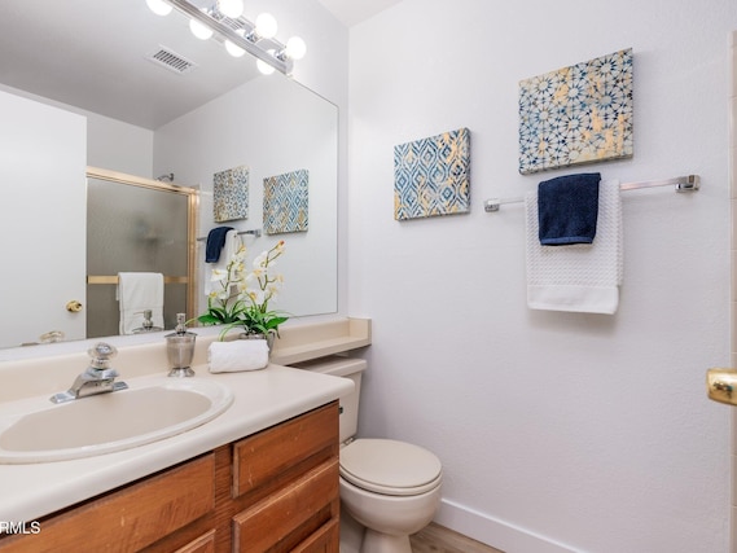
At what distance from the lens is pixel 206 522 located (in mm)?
722

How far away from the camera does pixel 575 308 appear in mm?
1290

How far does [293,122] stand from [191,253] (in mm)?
799

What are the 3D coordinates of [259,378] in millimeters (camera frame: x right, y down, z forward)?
(-323, 303, 1110)

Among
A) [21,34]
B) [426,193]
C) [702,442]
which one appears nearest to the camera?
[21,34]

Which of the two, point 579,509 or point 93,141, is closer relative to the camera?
point 93,141

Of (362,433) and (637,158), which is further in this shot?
(362,433)

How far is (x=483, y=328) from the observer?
1.54 metres

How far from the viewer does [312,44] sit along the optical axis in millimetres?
1771

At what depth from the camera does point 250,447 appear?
796 millimetres

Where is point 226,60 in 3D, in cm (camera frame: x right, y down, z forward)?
(-56, -84, 146)

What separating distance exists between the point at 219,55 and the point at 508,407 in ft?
5.78

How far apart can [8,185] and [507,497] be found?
1.90 meters

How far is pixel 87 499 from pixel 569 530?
1502 mm

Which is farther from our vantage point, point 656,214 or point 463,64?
point 463,64

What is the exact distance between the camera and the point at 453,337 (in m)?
1.61

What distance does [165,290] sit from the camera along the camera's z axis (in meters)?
1.25

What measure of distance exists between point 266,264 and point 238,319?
226 millimetres

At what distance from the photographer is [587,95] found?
129 cm

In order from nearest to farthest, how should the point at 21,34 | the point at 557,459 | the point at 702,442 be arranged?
the point at 21,34
the point at 702,442
the point at 557,459

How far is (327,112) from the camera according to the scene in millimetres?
1870

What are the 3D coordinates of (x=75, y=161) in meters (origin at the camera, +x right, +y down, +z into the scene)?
(-0.83, -0.33, 1.06)

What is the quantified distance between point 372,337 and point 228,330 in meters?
0.74
